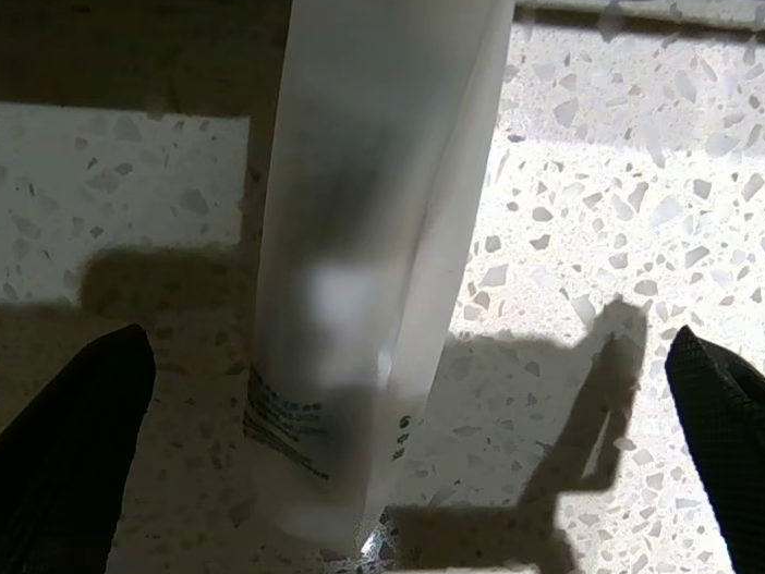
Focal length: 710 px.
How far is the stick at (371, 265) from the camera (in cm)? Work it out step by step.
Physical size ~ 2.8 cm
Edge pixels: (261, 248), (462, 279)
Size in the image = sqrt((462 - 261)**2 + (279 - 248)**2) = 203 px
Depth = focal length * physical size / size in the image = 710 * 2.8 / 203 = 9.8 cm
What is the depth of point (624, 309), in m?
0.14
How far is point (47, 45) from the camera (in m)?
0.12
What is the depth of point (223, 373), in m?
0.14
